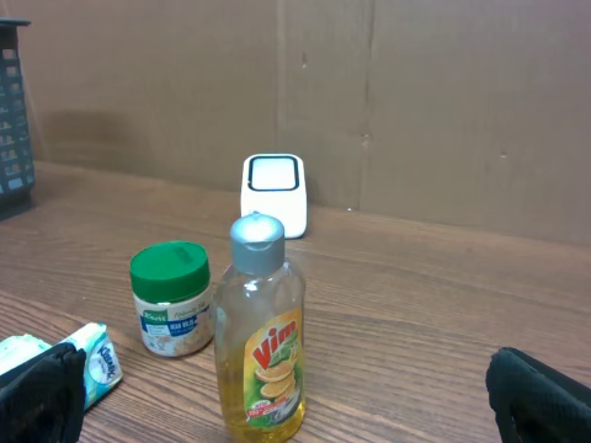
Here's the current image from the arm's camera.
Input: The bottle at [259, 295] is on the left or the right of the end effector?
Output: left
Input: Distance from the jaw tips to the bottle at [259, 295] along the approach axis?
Output: 11.7 centimeters
